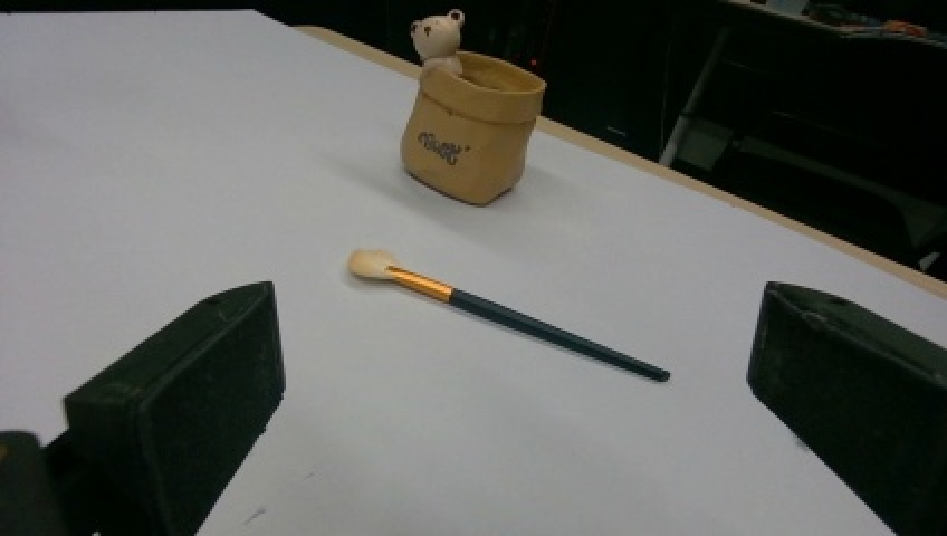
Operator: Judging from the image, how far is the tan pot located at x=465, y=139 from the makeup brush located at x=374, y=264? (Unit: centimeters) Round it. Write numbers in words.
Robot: ten centimetres
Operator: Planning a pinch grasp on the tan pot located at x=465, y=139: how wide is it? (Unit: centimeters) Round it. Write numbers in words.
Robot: seven centimetres
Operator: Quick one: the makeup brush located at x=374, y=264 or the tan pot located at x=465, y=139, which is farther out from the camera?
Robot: the tan pot
